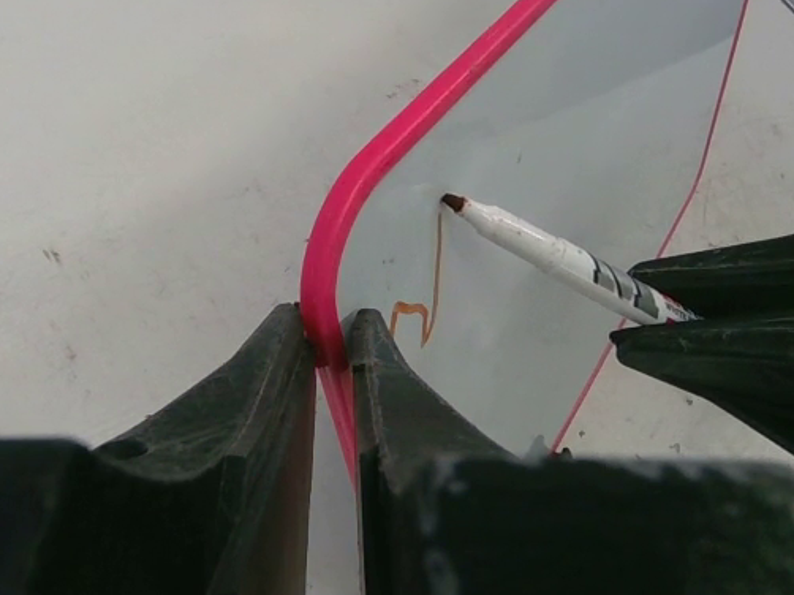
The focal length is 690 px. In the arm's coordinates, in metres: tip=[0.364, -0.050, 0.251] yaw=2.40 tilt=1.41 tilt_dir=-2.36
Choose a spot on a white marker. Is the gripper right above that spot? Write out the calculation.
White marker: at (551, 252)
Where the gripper would land: (330, 322)
Error right in the picture ≈ 0.051 m
Error up in the picture ≈ 0.021 m
Picture right, in the arm's axes = (cos(yaw), sin(yaw)) = (cos(2.40), sin(2.40)) = (-0.737, 0.675)
Picture up, in the arm's axes = (-sin(yaw), cos(yaw)) = (-0.675, -0.737)
Move = error right × picture right + error up × picture up = 0.051 × (-0.737, 0.675) + 0.021 × (-0.675, -0.737) = (-0.052, 0.019) m
Goal = tip + move = (0.364, -0.050) + (-0.052, 0.019) = (0.312, -0.031) m
Distance to move = √((-0.052)² + 0.019²) = 0.055 m
Lined up (within 0.02 m)? 0.055 ≥ 0.02, so no
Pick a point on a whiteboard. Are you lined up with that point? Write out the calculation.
Whiteboard: at (555, 128)
Where the gripper would land: (330, 322)
Error right in the picture ≈ 0.070 m
Error up in the picture ≈ 0.075 m
Picture right, in the arm's axes = (cos(yaw), sin(yaw)) = (cos(2.40), sin(2.40)) = (-0.737, 0.675)
Picture up, in the arm's axes = (-sin(yaw), cos(yaw)) = (-0.675, -0.737)
Move = error right × picture right + error up × picture up = 0.070 × (-0.737, 0.675) + 0.075 × (-0.675, -0.737) = (-0.102, -0.008) m
Goal = tip + move = (0.364, -0.050) + (-0.102, -0.008) = (0.262, -0.058) m
Distance to move = √((-0.102)² + (-0.008)²) = 0.102 m
Lined up (within 0.02 m)? 0.102 ≥ 0.02, so no
